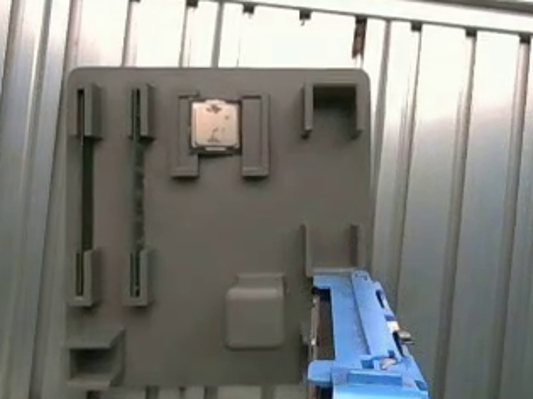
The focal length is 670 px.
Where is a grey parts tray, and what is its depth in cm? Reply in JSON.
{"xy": [219, 181], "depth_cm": 45.9}
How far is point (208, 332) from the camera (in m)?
0.46
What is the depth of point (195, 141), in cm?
44.8
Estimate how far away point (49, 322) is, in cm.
45.9
